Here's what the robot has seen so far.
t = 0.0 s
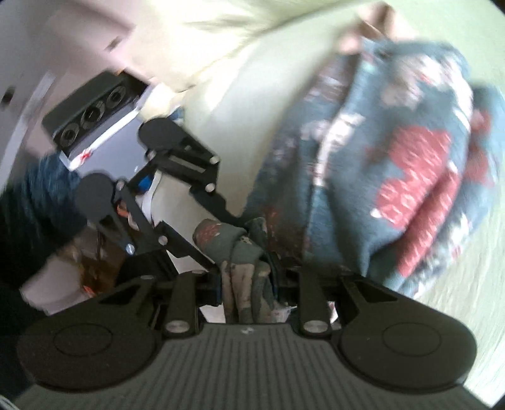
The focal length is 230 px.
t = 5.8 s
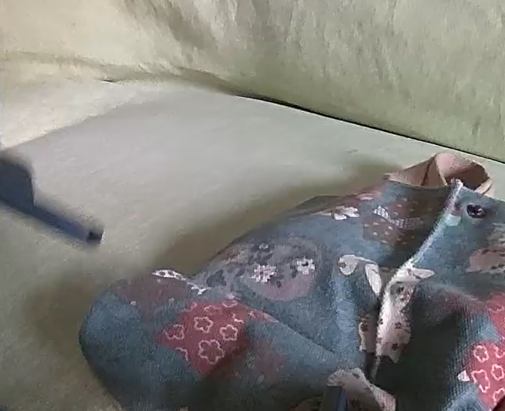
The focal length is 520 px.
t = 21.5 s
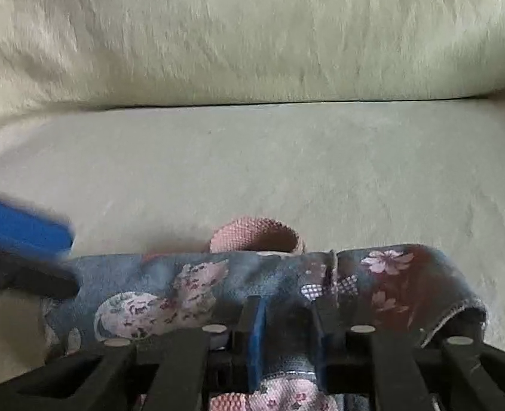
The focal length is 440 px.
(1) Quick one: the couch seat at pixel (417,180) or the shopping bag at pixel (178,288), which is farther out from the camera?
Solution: the couch seat
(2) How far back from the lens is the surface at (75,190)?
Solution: roughly 41.5 centimetres
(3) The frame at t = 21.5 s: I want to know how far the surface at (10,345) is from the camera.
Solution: roughly 25.1 centimetres
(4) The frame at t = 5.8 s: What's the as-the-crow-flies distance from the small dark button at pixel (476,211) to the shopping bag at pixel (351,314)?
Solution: roughly 7.5 centimetres
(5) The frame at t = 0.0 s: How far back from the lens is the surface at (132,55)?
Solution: roughly 96.9 centimetres
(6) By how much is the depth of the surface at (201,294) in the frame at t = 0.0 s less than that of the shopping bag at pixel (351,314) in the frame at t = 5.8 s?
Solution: 9.8 centimetres
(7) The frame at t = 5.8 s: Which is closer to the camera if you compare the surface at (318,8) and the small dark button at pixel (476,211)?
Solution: the small dark button at pixel (476,211)
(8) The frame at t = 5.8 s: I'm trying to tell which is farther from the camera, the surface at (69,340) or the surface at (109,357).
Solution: the surface at (69,340)
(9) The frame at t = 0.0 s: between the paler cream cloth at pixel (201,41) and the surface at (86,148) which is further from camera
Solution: the paler cream cloth at pixel (201,41)
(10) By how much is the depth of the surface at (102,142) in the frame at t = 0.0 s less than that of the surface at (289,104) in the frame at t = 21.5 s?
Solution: 35.3 centimetres
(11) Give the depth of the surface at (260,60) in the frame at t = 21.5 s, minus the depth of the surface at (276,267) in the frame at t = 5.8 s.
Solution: 31.6 centimetres
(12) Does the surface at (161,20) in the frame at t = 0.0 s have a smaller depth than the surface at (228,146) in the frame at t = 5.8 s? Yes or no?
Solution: no
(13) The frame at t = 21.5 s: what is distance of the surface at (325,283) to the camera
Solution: roughly 16.3 centimetres
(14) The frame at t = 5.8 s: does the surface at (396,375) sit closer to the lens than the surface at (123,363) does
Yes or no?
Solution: yes
